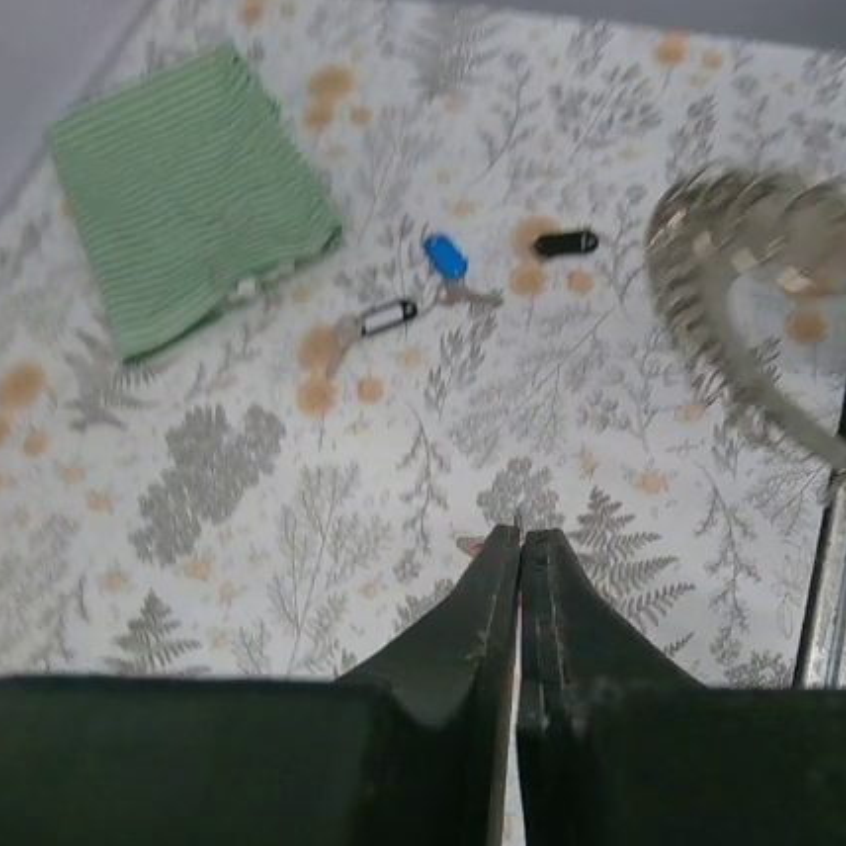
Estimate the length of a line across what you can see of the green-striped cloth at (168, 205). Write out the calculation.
Actual size ≈ 18.9 cm
Endpoints: (84, 242), (296, 151)
Apparent size = √((296 - 84)² + (242 - 151)²) = 231 px
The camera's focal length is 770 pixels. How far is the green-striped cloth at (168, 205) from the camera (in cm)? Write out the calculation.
Distance = focal length × actual size / apparent size = 770 × 18.9 / 231 = 63.0 cm
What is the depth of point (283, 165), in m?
0.63
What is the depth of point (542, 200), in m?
0.60
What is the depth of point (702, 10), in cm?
69.5
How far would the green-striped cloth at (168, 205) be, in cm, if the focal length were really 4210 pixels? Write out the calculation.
Distance = focal length × actual size / apparent size = 4210 × 18.9 / 231 = 344.5 cm
